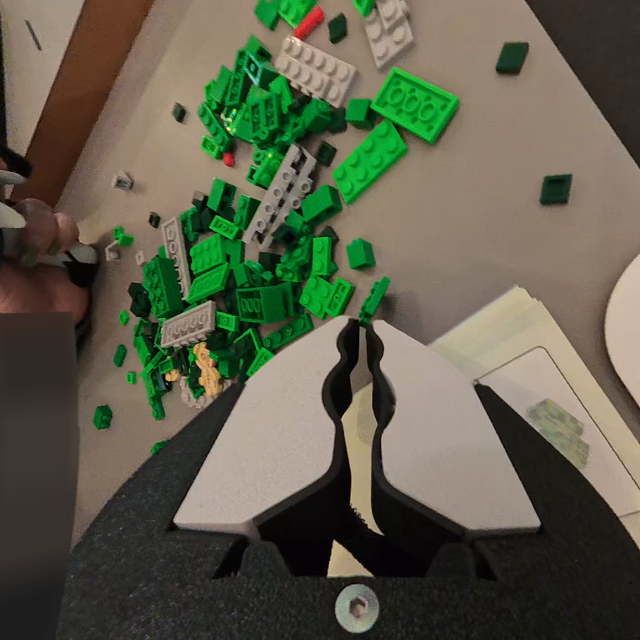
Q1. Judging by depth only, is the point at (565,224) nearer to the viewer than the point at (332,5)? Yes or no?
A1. yes

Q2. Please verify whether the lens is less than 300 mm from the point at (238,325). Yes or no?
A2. yes

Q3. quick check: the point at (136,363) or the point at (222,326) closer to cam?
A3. the point at (222,326)

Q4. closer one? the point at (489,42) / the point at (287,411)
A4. the point at (287,411)

